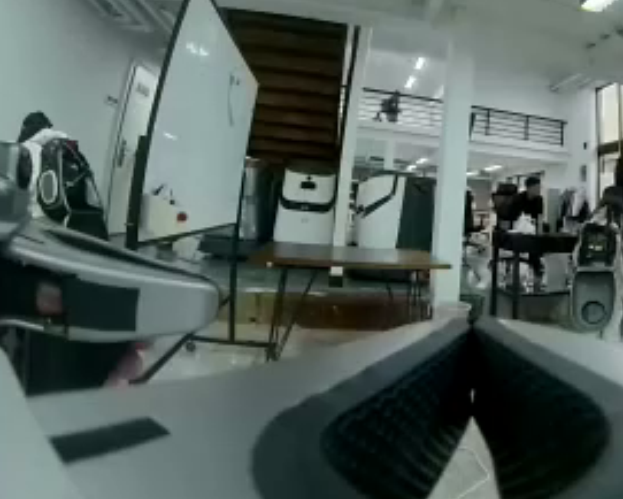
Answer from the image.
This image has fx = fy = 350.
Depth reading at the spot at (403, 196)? About 323 centimeters.
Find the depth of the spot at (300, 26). About 335 centimeters.
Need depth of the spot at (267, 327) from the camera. About 301 centimeters.
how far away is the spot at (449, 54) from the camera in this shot About 261 centimeters.
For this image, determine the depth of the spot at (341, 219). About 333 centimeters.
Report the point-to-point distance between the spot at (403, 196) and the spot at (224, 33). About 223 centimeters.
